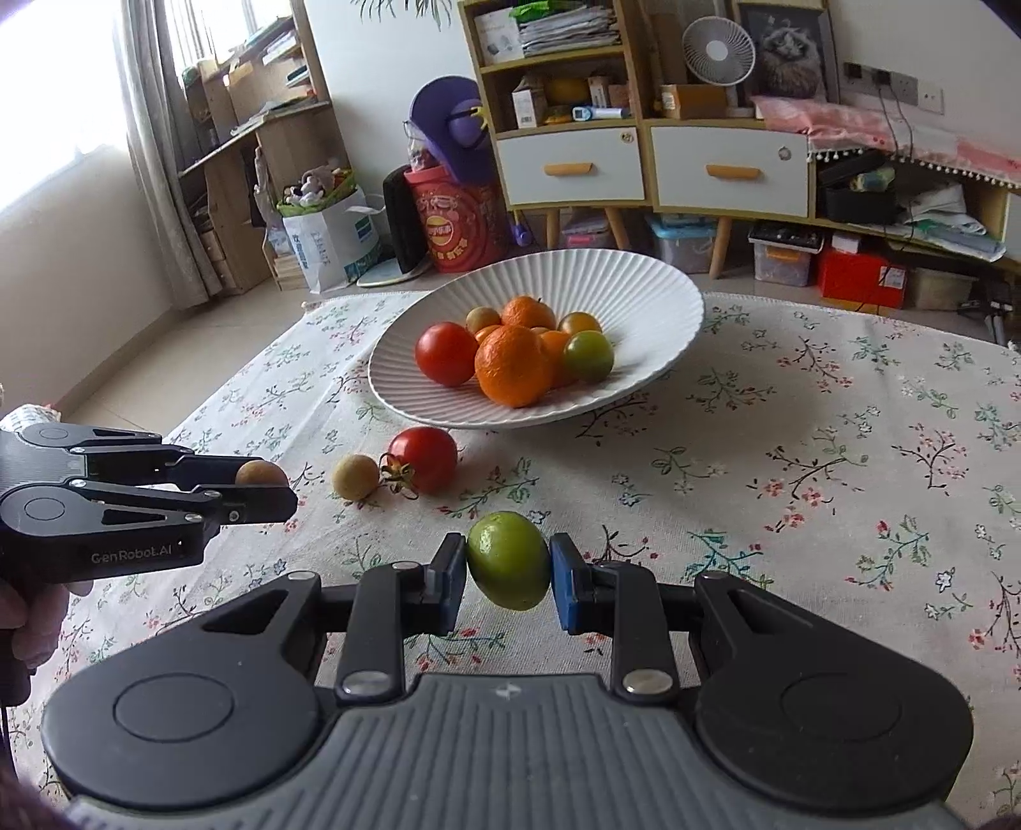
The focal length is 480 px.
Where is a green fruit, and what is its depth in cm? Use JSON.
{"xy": [509, 560], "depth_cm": 12.7}
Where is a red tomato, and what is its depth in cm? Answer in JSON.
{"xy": [425, 458], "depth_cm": 23.2}
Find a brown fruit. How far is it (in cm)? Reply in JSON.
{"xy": [259, 473], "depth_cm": 20.9}
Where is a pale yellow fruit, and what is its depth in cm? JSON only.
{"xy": [356, 476], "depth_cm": 24.9}
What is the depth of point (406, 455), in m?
0.233
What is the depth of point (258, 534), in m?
0.252
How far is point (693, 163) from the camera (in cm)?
87.4
